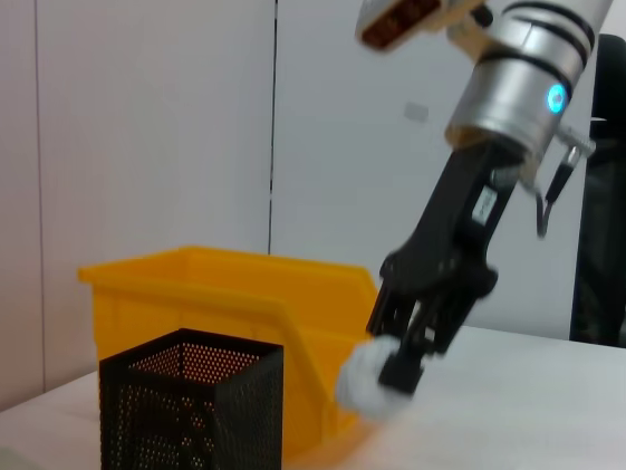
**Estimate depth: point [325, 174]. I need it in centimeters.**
It's about 89.6 cm away.

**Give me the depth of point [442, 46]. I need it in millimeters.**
The depth is 825 mm.

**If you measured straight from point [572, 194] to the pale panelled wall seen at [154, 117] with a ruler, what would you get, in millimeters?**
I get 479 mm.

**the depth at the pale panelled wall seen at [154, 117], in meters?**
0.693 m from the camera.

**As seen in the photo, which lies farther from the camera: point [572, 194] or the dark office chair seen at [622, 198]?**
The dark office chair seen at [622, 198] lies farther out.

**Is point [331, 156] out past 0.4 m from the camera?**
yes

